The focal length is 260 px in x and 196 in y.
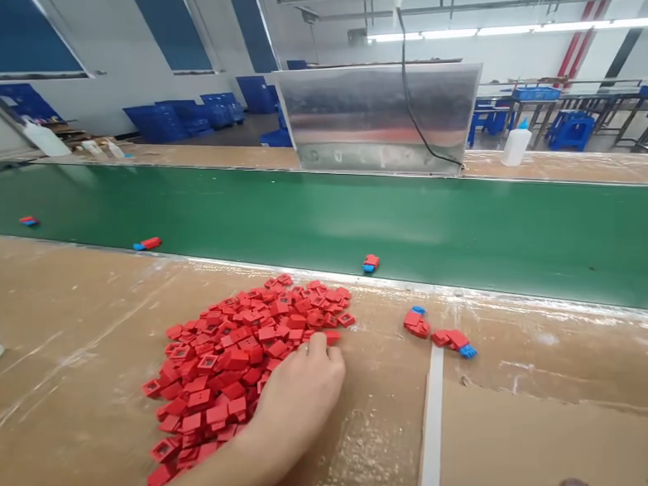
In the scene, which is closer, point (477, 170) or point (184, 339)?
point (184, 339)

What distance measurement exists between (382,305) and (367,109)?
76.8 cm

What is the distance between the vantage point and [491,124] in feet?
12.342

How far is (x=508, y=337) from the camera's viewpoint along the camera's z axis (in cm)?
33.2

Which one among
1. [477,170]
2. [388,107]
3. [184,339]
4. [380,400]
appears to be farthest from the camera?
[477,170]

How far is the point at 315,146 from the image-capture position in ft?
3.139

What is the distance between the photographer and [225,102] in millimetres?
5673

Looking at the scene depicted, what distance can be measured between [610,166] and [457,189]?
23.00 inches

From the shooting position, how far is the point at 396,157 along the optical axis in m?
0.869

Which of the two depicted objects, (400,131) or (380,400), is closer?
(380,400)

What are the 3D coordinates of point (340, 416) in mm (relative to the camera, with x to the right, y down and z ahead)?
(21, 253, 303)

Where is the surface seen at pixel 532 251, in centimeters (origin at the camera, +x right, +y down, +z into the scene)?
(81.2, 4.7, 90.2)

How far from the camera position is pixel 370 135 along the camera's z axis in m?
0.853

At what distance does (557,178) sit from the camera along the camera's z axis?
74.7 cm

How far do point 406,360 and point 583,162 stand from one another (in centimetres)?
117.7

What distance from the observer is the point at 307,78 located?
768mm

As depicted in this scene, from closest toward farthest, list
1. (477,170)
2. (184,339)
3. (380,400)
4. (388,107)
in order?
(380,400) → (184,339) → (388,107) → (477,170)

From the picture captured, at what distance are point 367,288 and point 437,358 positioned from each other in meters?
0.176

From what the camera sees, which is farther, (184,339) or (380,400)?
(184,339)

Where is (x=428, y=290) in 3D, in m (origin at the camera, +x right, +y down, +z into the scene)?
(0.180, 0.108, 0.432)

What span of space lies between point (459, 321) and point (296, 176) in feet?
2.924

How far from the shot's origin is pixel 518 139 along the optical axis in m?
0.793

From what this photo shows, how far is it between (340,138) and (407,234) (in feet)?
1.713
